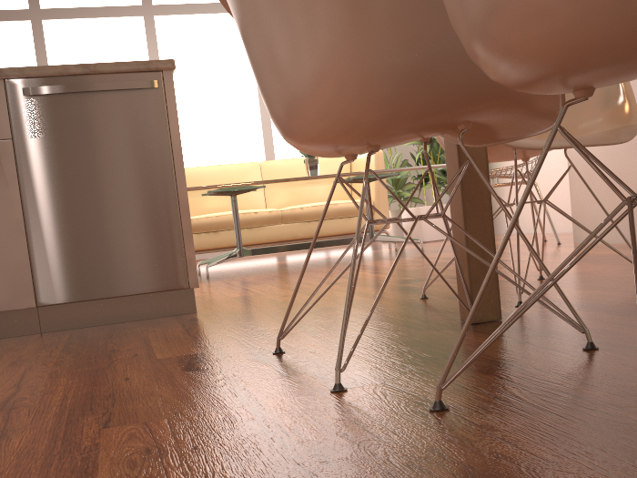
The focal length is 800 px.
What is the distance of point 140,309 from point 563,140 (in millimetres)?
1547

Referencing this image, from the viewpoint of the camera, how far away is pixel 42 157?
2.77 meters

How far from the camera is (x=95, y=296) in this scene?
2805 millimetres

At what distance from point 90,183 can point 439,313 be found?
52.9 inches

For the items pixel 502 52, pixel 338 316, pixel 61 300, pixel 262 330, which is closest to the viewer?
pixel 502 52

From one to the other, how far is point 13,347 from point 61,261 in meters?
0.41

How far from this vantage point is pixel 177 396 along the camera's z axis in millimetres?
1426

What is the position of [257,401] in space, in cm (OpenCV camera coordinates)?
(-10, 27, 132)

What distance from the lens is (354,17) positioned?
134cm

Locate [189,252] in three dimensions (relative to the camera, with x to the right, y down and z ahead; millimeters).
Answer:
(-461, 50, 2893)

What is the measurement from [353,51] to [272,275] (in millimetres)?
3329

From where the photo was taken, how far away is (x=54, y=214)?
2778mm

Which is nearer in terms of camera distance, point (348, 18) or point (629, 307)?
point (348, 18)

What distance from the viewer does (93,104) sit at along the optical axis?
2810 millimetres

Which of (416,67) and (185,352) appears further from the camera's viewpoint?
(185,352)

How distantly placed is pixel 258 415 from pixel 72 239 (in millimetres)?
1772

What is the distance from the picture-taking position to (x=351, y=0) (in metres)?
1.33

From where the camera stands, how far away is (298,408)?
123 cm

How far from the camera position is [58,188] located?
278cm

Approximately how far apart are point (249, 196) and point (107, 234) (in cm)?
404

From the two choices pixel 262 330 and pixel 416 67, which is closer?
pixel 416 67

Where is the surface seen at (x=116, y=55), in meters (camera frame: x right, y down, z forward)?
(-1.92, -1.73, 7.82)

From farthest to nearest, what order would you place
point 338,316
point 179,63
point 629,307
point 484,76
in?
1. point 179,63
2. point 338,316
3. point 629,307
4. point 484,76
